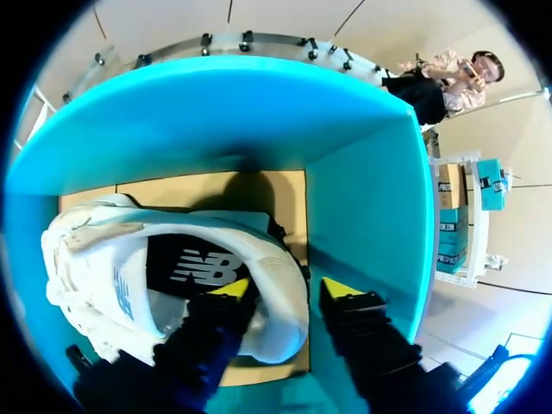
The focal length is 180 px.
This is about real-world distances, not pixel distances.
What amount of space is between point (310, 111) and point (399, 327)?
11.8cm

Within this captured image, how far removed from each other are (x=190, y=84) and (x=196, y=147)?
0.058 metres

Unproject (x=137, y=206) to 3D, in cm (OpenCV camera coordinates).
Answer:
(-15.2, -0.6, 13.6)

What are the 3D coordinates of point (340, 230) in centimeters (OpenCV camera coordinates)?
(3.9, 1.4, 13.0)

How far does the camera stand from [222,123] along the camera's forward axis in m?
0.072

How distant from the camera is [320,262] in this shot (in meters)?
0.163

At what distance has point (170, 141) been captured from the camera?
7.6cm

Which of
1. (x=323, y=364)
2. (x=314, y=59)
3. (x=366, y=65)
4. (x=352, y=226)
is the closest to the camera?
(x=352, y=226)

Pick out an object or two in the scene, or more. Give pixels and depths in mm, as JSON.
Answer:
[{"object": "cardboard liner", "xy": [199, 185], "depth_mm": 157}]

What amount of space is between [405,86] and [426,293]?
3.366 feet

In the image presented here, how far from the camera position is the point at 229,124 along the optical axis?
0.074m

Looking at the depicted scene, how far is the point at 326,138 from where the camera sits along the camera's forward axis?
99 millimetres

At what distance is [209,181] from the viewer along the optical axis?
0.525 feet

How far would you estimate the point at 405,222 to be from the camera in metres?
0.073

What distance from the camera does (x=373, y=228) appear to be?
3.76 inches

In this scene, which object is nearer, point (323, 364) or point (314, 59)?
point (323, 364)

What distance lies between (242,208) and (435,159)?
15.67 inches

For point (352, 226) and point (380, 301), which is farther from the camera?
point (352, 226)
